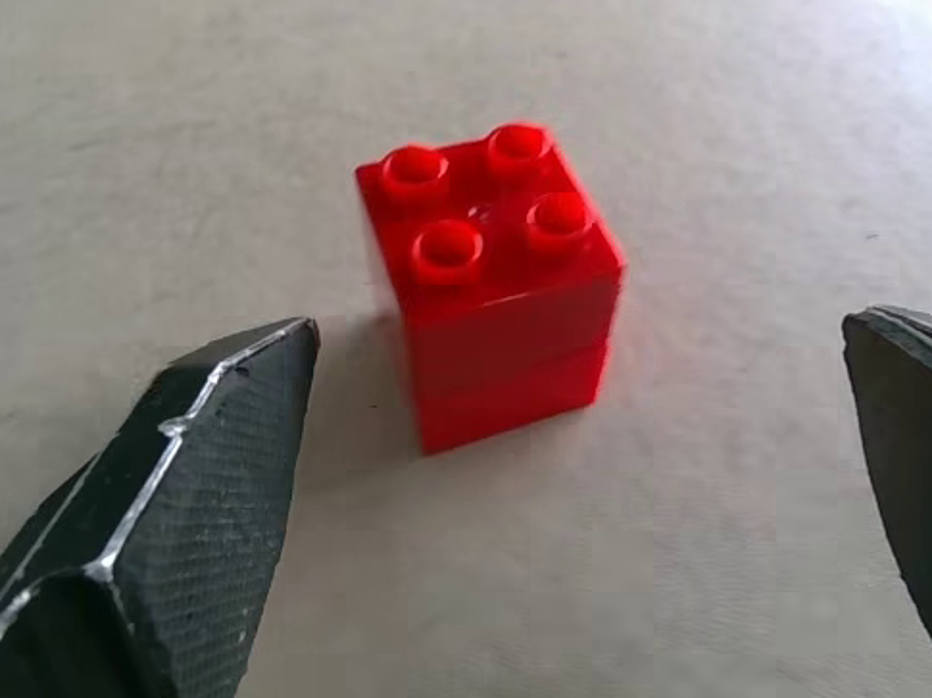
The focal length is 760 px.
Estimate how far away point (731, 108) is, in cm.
17.7
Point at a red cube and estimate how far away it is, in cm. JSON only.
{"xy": [490, 281], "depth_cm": 10.0}
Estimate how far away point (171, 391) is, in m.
0.072
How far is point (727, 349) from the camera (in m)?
0.135
